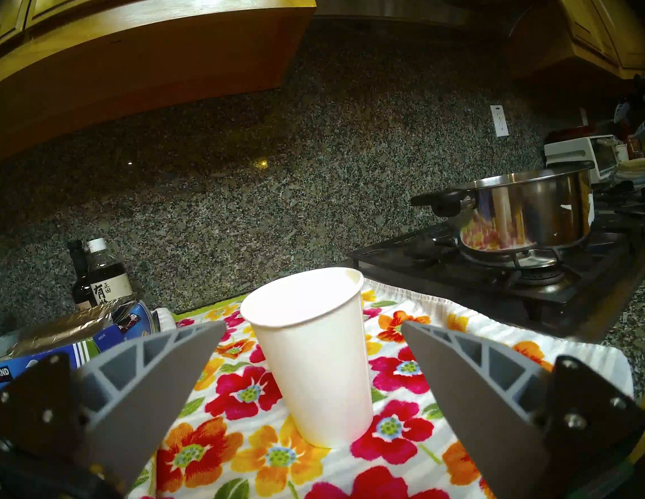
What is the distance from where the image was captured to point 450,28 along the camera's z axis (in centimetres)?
75.4

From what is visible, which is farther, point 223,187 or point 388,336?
point 223,187

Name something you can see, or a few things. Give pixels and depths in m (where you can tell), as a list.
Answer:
- white paper water cup (315, 357)
- steel pot (526, 212): 0.285 m

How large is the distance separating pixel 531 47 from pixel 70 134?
140.7 centimetres

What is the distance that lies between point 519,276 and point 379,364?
0.200 metres

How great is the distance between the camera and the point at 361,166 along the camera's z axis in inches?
28.31

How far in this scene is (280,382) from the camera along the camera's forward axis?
0.169 m

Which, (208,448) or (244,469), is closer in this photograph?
(244,469)

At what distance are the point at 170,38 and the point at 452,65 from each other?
2.742 feet

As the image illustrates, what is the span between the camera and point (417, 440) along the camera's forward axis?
16.1cm

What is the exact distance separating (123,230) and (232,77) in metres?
0.402

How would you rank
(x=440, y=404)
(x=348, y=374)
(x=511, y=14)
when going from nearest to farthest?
1. (x=440, y=404)
2. (x=348, y=374)
3. (x=511, y=14)

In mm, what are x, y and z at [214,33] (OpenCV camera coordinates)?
(-166, -338, 372)

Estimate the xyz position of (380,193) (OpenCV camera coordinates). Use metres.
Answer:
(0.162, -0.153, 0.746)

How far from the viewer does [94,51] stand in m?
0.296

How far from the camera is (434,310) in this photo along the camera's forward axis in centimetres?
31.6

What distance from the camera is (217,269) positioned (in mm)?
614

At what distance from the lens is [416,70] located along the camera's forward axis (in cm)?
75.6
